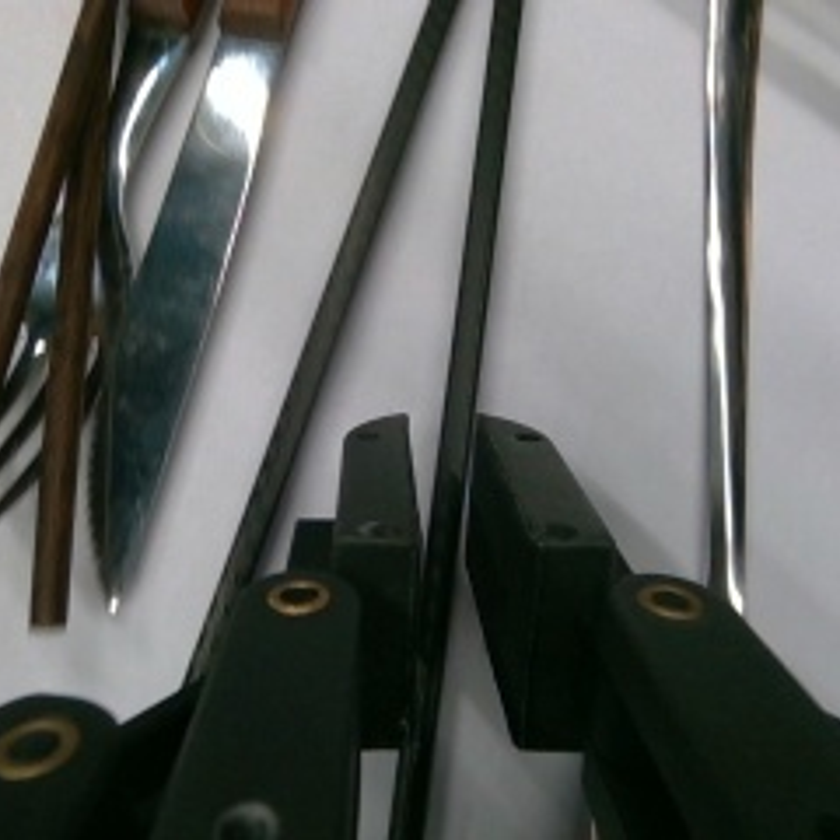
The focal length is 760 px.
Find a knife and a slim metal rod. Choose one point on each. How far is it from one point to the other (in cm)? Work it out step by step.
Knife: pixel (180, 274), depth ≈ 13.1 cm
Slim metal rod: pixel (470, 330), depth ≈ 12.7 cm
Offset in the image plane ≈ 5.0 cm
Depth offset = 13.1 - 12.7 = 0.4 cm
Distance = √(offset in the image plane² + depth offset²) = √(5.0² + 0.4²) = 5.0 cm
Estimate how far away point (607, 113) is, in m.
0.14
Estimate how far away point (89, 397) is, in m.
0.13
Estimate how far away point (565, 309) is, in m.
0.13
